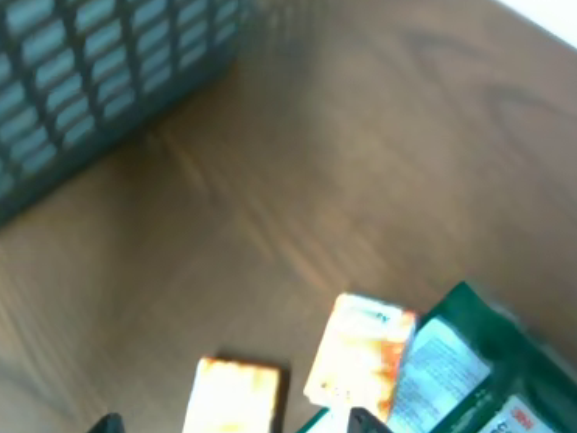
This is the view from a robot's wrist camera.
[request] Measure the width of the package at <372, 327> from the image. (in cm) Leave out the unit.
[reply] 5.1
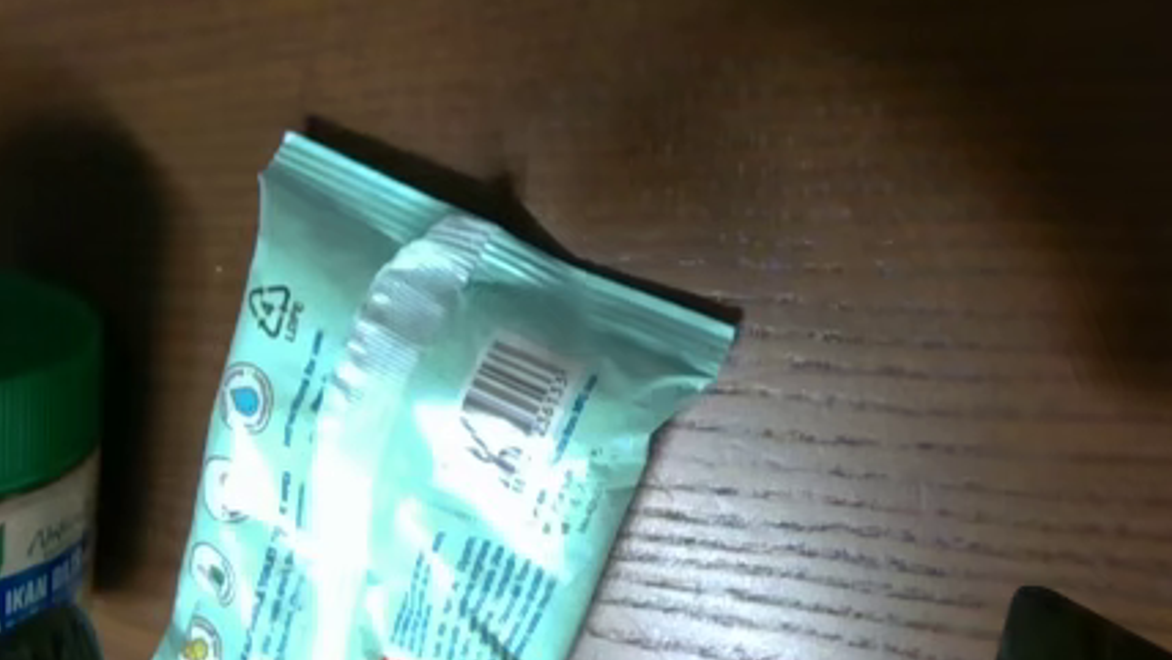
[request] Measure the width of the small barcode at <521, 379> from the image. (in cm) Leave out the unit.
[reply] 1.4
